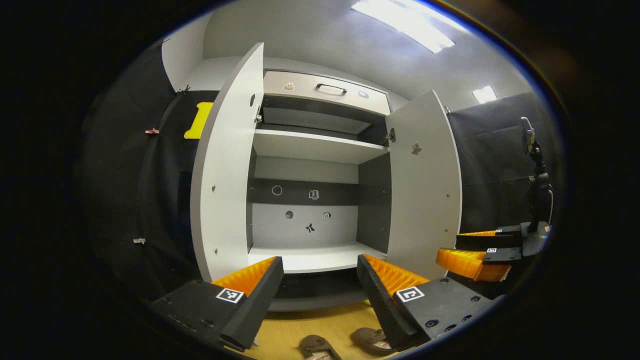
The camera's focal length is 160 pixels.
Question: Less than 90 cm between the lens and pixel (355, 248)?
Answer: Yes.

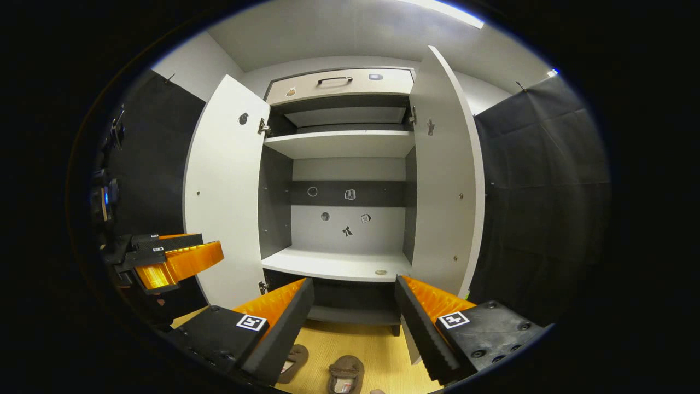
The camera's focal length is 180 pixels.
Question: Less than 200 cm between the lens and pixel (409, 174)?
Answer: Yes.

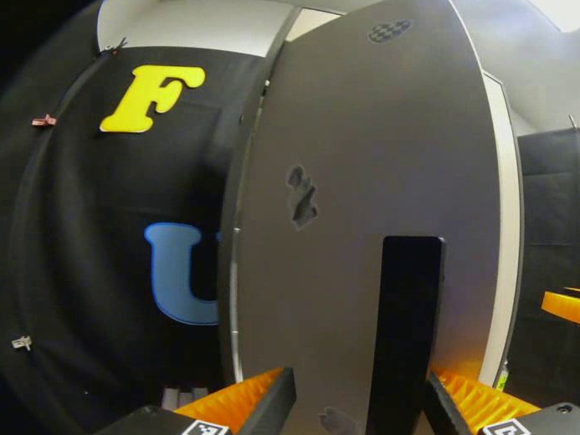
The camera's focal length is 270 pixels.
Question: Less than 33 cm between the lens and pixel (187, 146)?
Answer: No.

